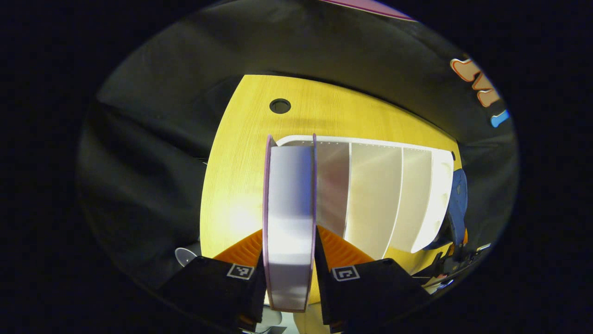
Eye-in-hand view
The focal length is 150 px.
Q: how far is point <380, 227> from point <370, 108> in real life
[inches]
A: 15 inches
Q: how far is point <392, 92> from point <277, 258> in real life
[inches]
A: 19 inches
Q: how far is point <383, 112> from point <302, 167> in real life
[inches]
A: 18 inches
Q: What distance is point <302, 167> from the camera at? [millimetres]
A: 108 millimetres
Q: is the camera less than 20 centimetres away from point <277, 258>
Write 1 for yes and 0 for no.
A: 1
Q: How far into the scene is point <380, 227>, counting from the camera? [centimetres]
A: 19 centimetres
